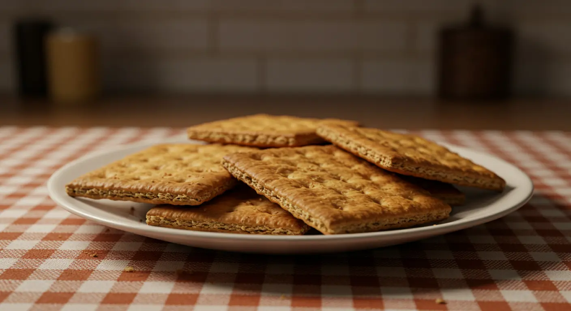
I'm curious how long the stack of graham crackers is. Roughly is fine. about 21 centimeters
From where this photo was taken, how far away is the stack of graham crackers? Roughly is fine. about 45 centimeters
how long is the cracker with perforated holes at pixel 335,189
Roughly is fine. about 11 centimeters
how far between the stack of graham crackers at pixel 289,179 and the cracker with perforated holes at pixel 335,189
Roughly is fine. about 2 centimeters
